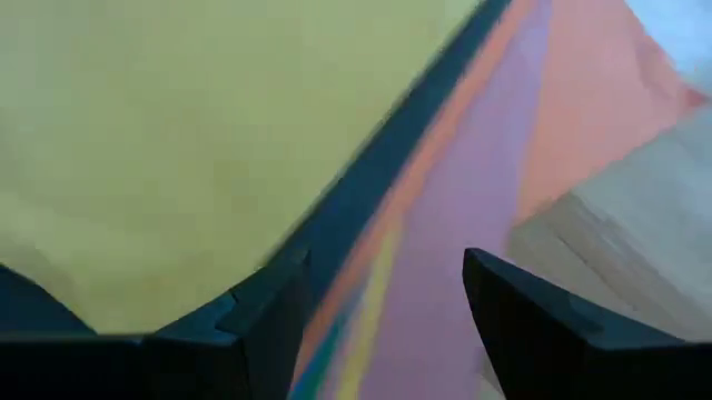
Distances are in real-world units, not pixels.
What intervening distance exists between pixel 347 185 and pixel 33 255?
0.111m

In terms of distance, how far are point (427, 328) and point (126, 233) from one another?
0.116m

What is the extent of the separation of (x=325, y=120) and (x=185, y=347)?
116mm

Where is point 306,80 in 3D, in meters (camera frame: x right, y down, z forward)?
(-0.021, -0.050, 0.149)

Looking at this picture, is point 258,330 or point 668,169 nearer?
point 258,330

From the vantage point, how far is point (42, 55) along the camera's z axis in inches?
5.40

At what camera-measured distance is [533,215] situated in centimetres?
15.5

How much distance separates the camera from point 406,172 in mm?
147

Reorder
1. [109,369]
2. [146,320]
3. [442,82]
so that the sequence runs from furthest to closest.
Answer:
[442,82] > [146,320] > [109,369]

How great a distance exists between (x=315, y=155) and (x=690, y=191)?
0.175 meters

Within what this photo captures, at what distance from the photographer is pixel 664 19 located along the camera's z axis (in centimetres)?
18.4

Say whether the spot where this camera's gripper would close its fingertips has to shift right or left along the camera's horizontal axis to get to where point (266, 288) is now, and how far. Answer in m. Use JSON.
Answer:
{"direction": "left", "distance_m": 0.029}

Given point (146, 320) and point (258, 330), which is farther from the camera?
point (146, 320)

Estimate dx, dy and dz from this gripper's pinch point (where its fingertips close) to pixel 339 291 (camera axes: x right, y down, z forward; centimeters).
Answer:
(-1.7, 1.5, 2.5)

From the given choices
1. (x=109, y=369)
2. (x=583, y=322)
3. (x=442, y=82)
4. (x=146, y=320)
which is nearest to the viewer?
(x=109, y=369)

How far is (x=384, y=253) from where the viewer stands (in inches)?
5.49

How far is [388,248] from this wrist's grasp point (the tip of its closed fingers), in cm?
3.1

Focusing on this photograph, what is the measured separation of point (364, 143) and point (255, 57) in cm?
5.8

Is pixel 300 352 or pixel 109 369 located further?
pixel 300 352

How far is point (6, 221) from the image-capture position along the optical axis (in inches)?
4.85

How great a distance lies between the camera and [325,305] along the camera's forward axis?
5.25 inches

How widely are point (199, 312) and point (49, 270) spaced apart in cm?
9.5

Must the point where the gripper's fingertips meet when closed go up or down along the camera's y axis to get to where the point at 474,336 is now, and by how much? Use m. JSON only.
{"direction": "down", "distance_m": 0.035}

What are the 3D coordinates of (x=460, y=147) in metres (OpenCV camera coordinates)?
(0.045, -0.023, 0.155)

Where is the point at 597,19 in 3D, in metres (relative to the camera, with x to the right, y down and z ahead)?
(0.121, -0.092, 0.179)

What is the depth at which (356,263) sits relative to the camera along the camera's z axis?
0.137 m

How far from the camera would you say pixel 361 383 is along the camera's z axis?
0.434 feet
